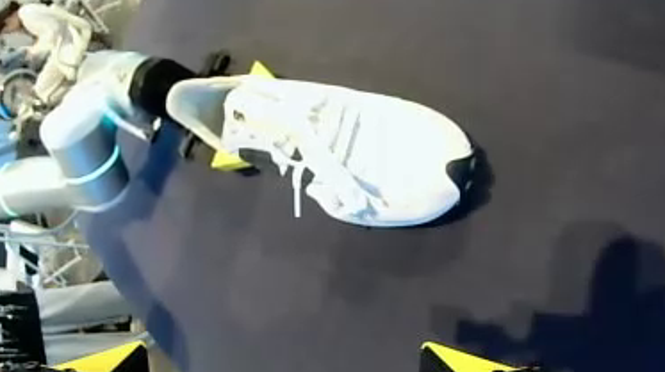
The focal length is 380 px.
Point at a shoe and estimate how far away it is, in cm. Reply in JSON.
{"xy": [389, 162], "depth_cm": 24.9}
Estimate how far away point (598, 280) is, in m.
0.188
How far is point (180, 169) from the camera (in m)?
0.555
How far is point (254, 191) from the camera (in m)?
0.432
